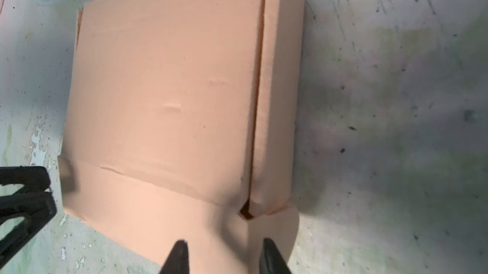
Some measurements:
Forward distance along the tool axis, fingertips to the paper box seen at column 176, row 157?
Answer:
Roughly 35 millimeters ahead of the tips.
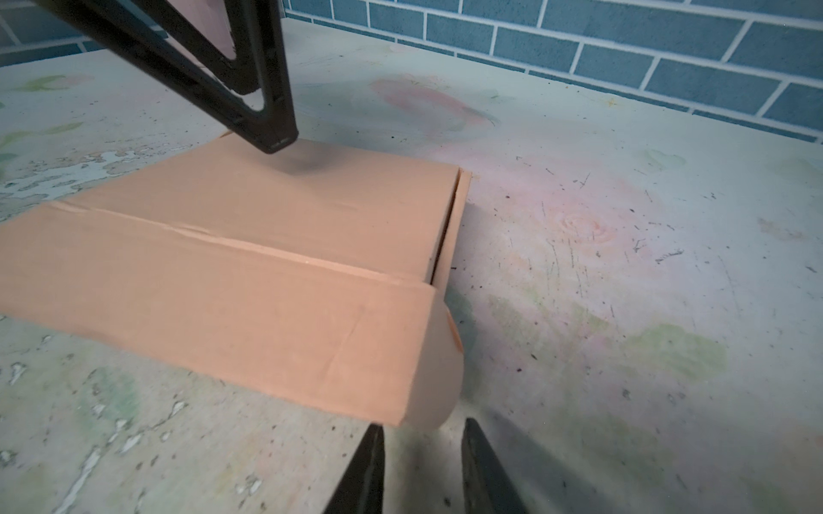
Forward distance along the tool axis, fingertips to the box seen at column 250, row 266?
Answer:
Roughly 21 millimeters ahead of the tips.
